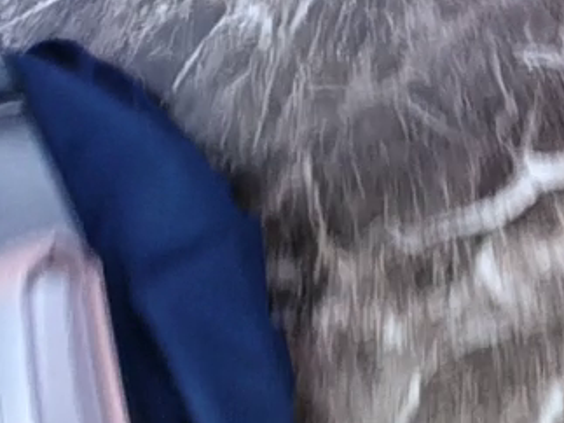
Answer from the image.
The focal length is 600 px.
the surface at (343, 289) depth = 230 millimeters
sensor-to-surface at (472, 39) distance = 223 millimeters
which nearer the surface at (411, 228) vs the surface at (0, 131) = The surface at (411, 228)
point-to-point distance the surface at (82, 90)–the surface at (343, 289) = 131 millimeters
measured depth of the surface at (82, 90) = 230 millimeters
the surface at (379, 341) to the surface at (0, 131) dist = 202 millimeters
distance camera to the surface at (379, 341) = 221 millimeters
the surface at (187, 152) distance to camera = 228 millimeters
